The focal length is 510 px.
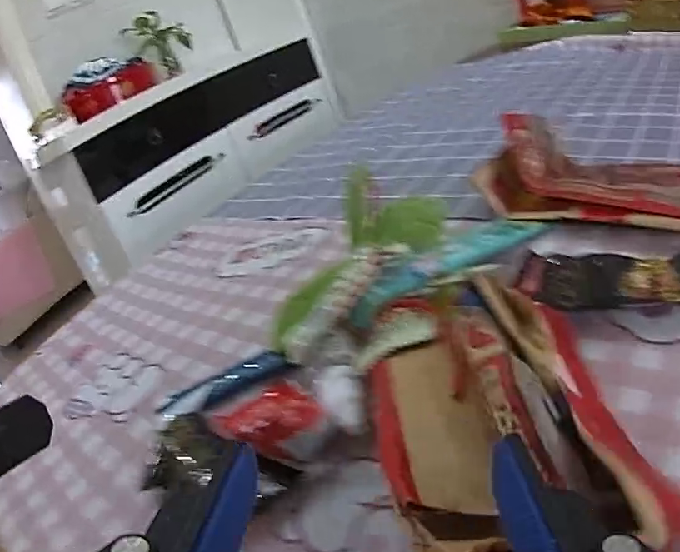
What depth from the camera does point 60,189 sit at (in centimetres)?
119.2

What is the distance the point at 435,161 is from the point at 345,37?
1272 millimetres

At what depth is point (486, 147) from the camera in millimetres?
438

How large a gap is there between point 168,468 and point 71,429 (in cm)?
12.5

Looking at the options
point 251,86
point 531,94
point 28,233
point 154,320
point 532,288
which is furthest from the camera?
point 28,233

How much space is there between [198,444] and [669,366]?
7.61 inches

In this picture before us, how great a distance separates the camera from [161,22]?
144.9 centimetres

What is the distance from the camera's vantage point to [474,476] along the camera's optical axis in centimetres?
13.0

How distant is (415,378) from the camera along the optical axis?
0.17 metres

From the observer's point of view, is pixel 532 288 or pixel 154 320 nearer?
pixel 532 288

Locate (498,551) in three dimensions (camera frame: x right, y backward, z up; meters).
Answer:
(0.039, -0.110, -0.068)

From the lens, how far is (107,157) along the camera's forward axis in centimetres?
109.8

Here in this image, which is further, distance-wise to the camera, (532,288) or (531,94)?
(531,94)

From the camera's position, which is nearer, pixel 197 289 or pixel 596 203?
pixel 596 203

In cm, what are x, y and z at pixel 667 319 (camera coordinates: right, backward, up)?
(14.2, -18.9, -1.6)

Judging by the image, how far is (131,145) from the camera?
3.755ft

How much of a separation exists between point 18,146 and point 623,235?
1716 millimetres

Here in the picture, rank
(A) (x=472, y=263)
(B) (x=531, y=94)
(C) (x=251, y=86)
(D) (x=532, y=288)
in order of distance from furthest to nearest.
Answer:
(C) (x=251, y=86) → (B) (x=531, y=94) → (A) (x=472, y=263) → (D) (x=532, y=288)

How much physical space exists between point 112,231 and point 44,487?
99.7cm

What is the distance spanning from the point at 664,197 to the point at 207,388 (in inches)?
10.54

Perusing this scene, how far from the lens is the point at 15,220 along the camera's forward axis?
2771 mm

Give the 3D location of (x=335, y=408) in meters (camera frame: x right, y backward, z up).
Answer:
(-0.002, -0.195, -0.051)

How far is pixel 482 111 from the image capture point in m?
0.55
